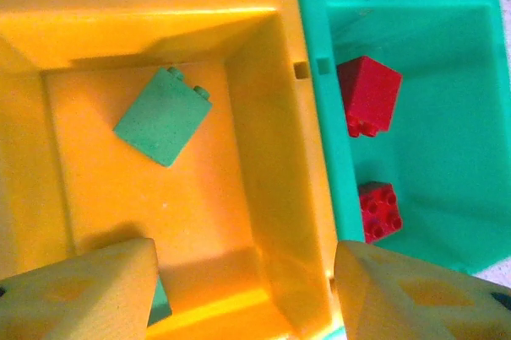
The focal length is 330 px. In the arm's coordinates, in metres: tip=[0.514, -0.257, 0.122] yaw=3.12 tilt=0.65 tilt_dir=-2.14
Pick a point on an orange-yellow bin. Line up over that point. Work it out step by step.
Orange-yellow bin: at (21, 129)
Where the gripper would land: (182, 208)
Gap right in the image: about -0.069 m
Gap up in the image: about 0.039 m
Image right, in the arm's axes = (cos(yaw), sin(yaw)) = (cos(3.12), sin(3.12)) = (-1.000, 0.022)
Image up, in the arm's axes = (-sin(yaw), cos(yaw)) = (-0.022, -1.000)
Move = gap right * image right + gap up * image up = -0.069 * (-1.000, 0.022) + 0.039 * (-0.022, -1.000) = (0.068, -0.041) m
Target = tip + move = (0.514, -0.257) + (0.068, -0.041) = (0.582, -0.298) m
Distance to move = sqrt(0.068^2 + (-0.041)^2) = 0.079 m
Lined up already (within 0.02 m)? 0.079 >= 0.02, so no
